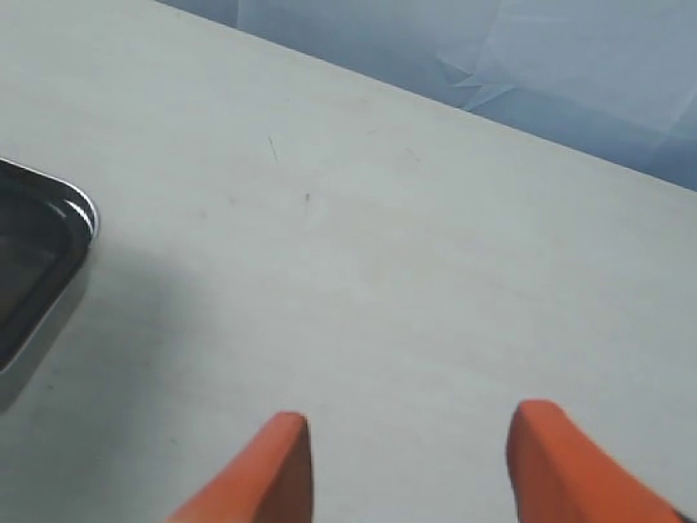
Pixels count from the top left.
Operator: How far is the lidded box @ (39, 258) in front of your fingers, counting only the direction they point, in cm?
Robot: 29.3cm.
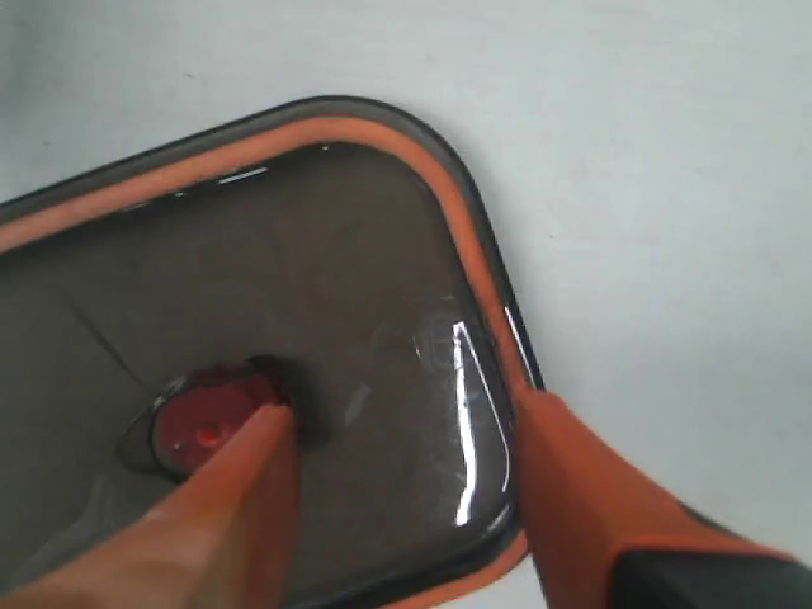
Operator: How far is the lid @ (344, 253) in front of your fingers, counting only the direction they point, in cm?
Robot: 6.7cm.
